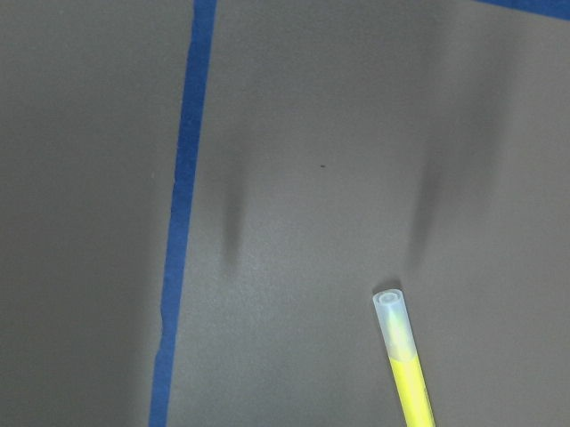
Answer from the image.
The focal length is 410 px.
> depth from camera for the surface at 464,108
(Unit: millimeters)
201 mm
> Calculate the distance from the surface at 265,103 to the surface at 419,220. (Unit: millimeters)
99 mm
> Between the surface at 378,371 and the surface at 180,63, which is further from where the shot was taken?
The surface at 378,371
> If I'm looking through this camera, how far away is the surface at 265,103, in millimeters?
197 mm
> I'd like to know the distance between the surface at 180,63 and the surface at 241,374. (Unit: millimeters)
170 mm
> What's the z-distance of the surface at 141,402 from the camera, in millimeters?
238 mm
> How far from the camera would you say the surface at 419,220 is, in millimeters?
215 mm
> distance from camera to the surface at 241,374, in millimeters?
236 mm
